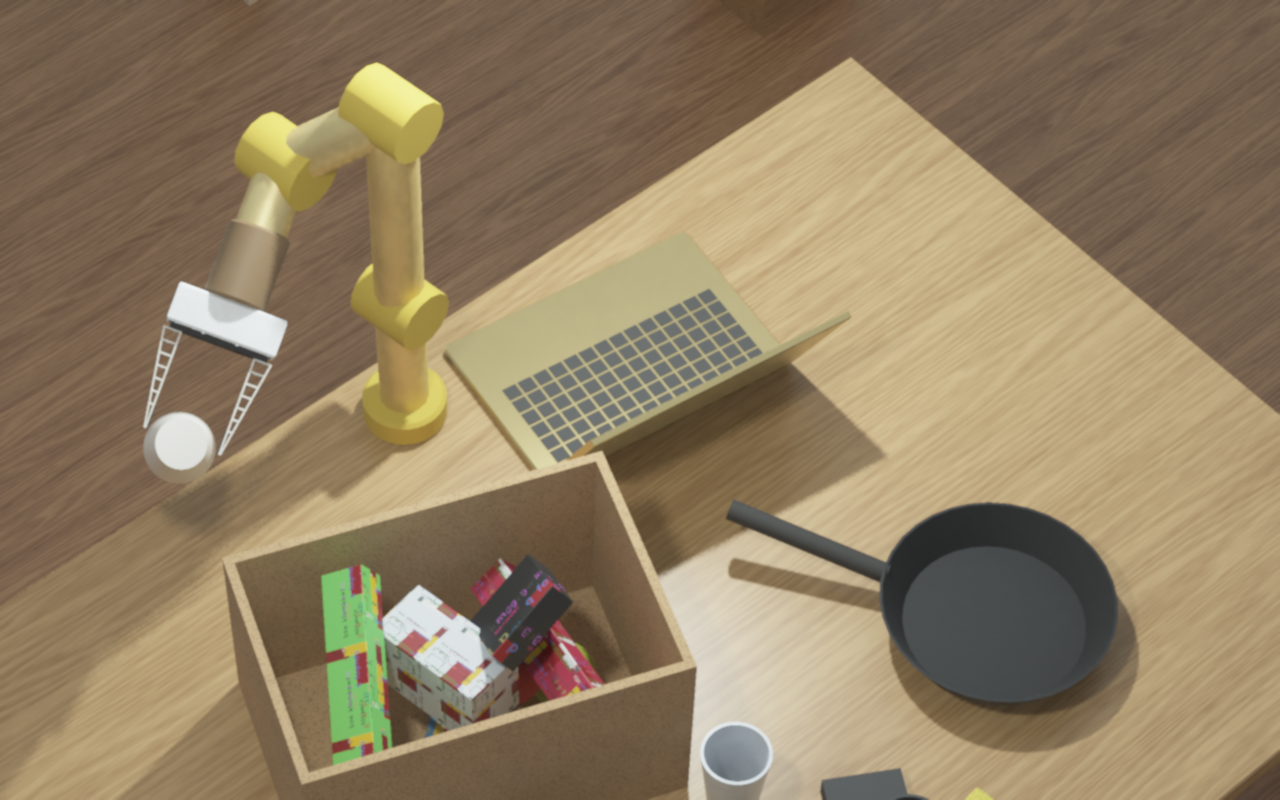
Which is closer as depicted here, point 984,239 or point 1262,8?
point 984,239

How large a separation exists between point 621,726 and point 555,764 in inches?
2.87

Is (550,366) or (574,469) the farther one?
(550,366)

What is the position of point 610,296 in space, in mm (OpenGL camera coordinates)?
(-32, 112, -3614)

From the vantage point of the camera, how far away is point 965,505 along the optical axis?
3419 millimetres

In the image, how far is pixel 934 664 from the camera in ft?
10.996

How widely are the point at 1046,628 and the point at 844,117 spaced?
2.336ft

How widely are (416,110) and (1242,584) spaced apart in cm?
99.5

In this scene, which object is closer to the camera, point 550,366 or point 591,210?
point 550,366

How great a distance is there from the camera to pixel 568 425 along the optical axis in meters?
3.507

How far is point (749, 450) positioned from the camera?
351.0cm

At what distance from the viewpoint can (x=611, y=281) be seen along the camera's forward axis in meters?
3.626

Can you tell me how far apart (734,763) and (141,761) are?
579 millimetres

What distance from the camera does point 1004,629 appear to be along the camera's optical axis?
133.02 inches

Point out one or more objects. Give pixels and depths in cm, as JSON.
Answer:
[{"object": "box", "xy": [444, 663], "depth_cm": 313.9}]

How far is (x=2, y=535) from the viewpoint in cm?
433.9

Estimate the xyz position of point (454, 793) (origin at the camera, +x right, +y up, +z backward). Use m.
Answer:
(-0.173, -0.366, -3.112)

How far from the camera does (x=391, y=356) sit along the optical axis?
341.0 cm
